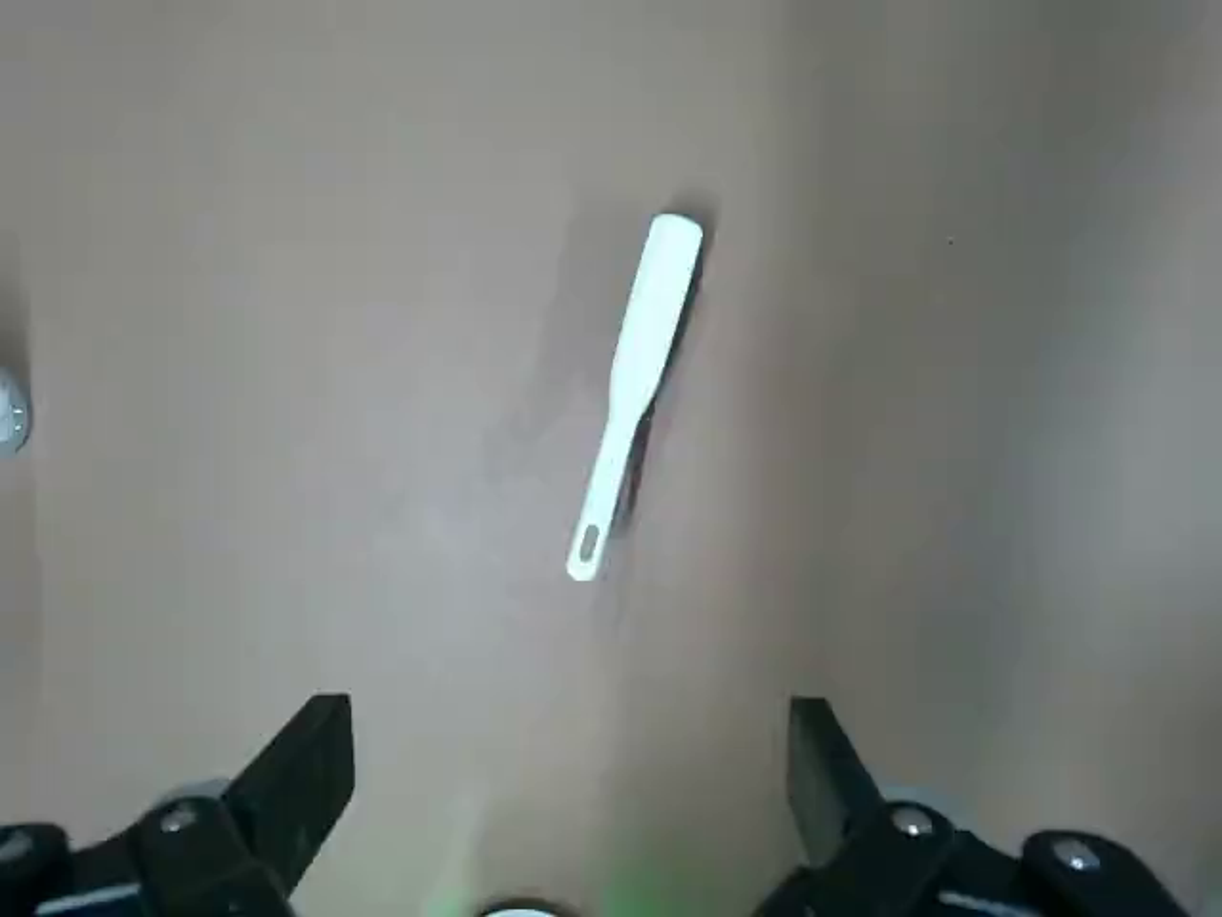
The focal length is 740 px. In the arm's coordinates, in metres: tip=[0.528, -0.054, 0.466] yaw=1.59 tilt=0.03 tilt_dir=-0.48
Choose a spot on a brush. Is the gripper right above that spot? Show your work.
Brush: at (634, 392)
Going straight down, the gripper lands at: (619, 455)
Offset right in the image ≈ 0.012 m
Offset up in the image ≈ 0.047 m
Image right, in the arm's axes = (cos(yaw), sin(yaw)) = (cos(1.59), sin(1.59)) = (-0.019, 1.000)
Image up, in the arm's axes = (-sin(yaw), cos(yaw)) = (-1.000, -0.019)
Move = offset right × image right + offset up × image up = 0.012 × (-0.019, 1.000) + 0.047 × (-1.000, -0.019) = (-0.047, 0.011) m
New position = tip + move = (0.528, -0.054) + (-0.047, 0.011) = (0.481, -0.043) m
Length of the move = √((-0.047)² + 0.011²) = 0.048 m
Lined up (within 0.02 m)? 0.048 ≥ 0.02, so no
